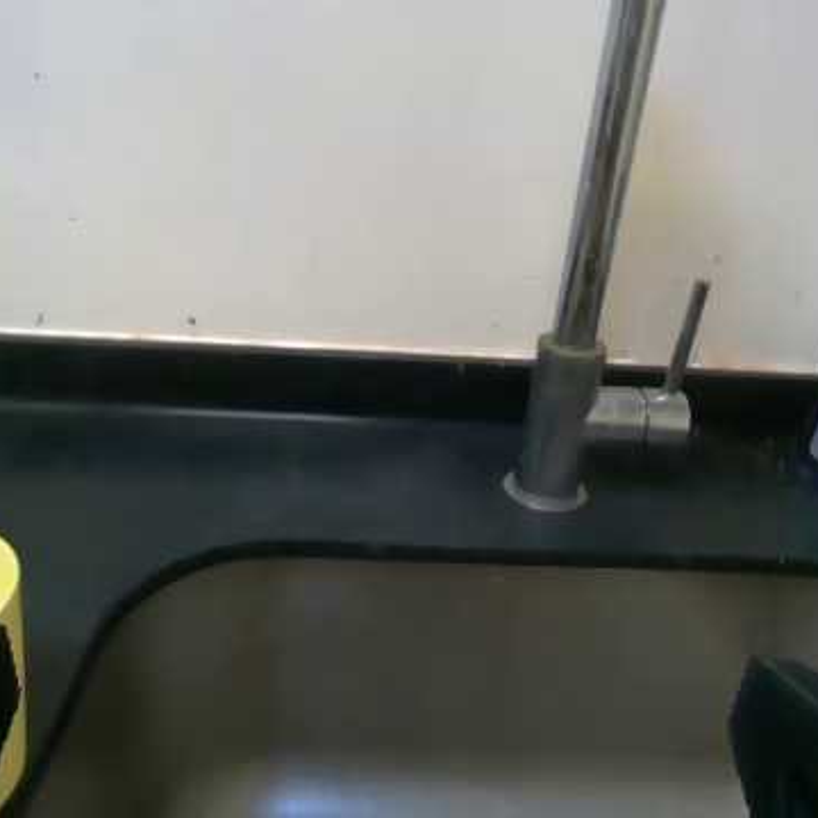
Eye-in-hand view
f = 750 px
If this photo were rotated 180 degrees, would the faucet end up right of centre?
no
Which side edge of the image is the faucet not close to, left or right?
left
